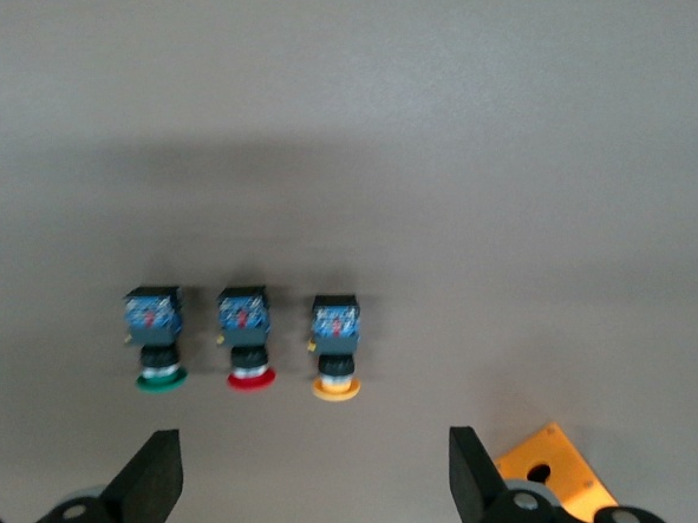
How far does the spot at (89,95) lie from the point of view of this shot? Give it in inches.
12.6 inches
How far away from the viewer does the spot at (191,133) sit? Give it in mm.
329 millimeters
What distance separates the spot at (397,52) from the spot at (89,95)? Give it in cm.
21.8 centimeters
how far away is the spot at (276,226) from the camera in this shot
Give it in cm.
35.1 centimeters
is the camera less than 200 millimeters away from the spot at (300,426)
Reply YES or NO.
NO
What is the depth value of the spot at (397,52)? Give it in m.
0.316 meters
